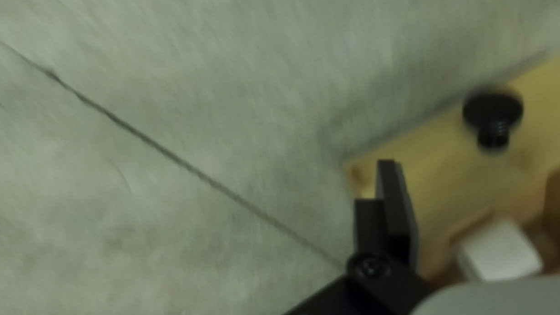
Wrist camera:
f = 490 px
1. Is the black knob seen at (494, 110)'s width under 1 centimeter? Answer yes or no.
No
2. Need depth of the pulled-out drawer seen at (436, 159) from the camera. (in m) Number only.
0.269
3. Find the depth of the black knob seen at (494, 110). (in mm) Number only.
249
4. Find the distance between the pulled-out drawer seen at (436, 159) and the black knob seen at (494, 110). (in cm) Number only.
4.1
